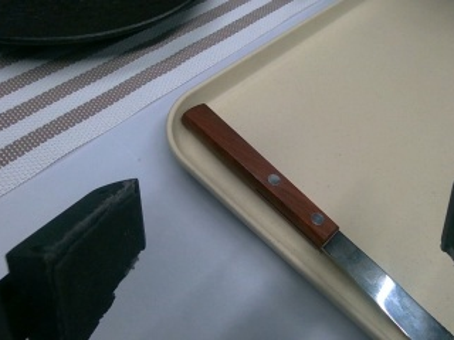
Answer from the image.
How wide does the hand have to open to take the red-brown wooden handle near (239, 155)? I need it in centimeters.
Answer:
1.5 cm
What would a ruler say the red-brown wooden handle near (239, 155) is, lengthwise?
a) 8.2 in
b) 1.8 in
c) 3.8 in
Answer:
c)
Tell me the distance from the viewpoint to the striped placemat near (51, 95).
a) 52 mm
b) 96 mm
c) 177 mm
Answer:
c)
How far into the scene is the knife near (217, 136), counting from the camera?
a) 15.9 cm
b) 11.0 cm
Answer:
a)
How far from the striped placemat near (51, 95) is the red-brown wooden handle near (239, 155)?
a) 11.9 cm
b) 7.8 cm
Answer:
a)
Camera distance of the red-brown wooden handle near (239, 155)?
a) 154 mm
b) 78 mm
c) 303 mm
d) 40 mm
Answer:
a)
